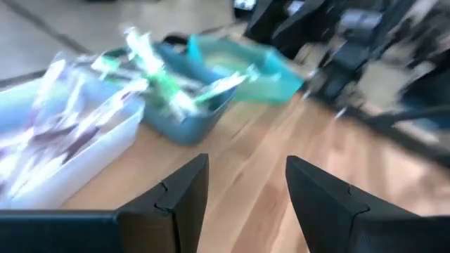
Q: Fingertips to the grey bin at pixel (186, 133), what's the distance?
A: 9.5 inches.
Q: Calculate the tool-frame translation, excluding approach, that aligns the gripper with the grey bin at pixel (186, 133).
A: Left by 2.8 inches, down by 2.7 inches.
